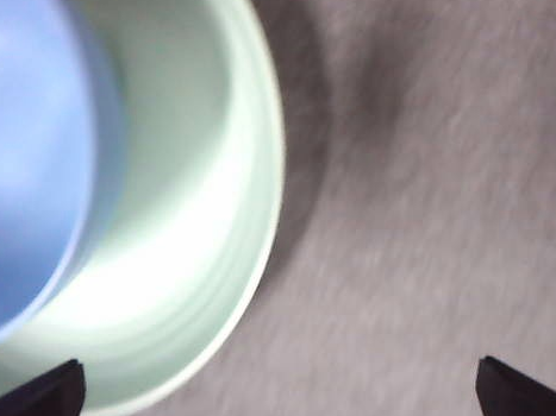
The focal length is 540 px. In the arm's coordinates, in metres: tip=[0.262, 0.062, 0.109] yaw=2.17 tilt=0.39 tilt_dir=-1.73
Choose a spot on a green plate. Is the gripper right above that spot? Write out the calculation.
Green plate: at (168, 283)
Where the gripper would land: (344, 302)
Error right in the image: about -0.071 m
Error up in the image: about 0.004 m
Image right, in the arm's axes = (cos(yaw), sin(yaw)) = (cos(2.17), sin(2.17)) = (-0.564, 0.826)
Image up, in the arm's axes = (-sin(yaw), cos(yaw)) = (-0.826, -0.564)
Move = error right * image right + error up * image up = -0.071 * (-0.564, 0.826) + 0.004 * (-0.826, -0.564) = (0.037, -0.061) m
Goal = tip + move = (0.262, 0.062) + (0.037, -0.061) = (0.299, 0.001) m
Length of the move = sqrt(0.037^2 + (-0.061)^2) = 0.071 m
Lined up (within 0.02 m)? 0.071 >= 0.02, so no
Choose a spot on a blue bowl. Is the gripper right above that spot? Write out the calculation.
Blue bowl: at (10, 128)
Where the gripper would land: (344, 302)
Error right in the image: about -0.138 m
Error up in the image: about 0.066 m
Image right, in the arm's axes = (cos(yaw), sin(yaw)) = (cos(2.17), sin(2.17)) = (-0.564, 0.826)
Image up, in the arm's axes = (-sin(yaw), cos(yaw)) = (-0.826, -0.564)
Move = error right * image right + error up * image up = -0.138 * (-0.564, 0.826) + 0.066 * (-0.826, -0.564) = (0.023, -0.151) m
Goal = tip + move = (0.262, 0.062) + (0.023, -0.151) = (0.285, -0.089) m
Length of the move = sqrt(0.023^2 + (-0.151)^2) = 0.153 m
Lined up (within 0.02 m)? 0.153 >= 0.02, so no
